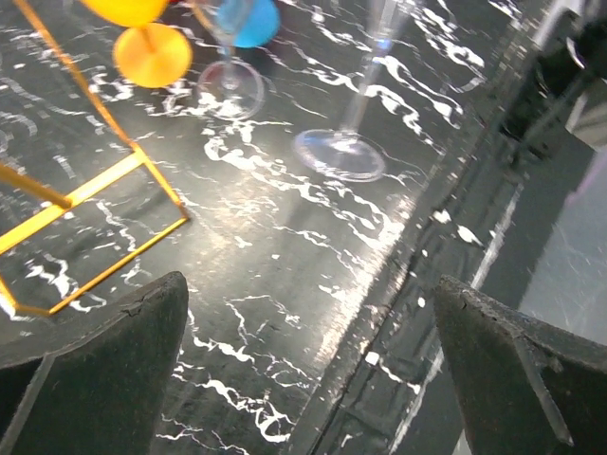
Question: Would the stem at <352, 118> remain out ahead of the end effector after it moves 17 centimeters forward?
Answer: yes

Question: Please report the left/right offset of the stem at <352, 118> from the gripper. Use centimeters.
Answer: right: 4.1

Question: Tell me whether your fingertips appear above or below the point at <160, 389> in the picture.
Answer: above

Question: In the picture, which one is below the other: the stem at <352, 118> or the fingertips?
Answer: the fingertips

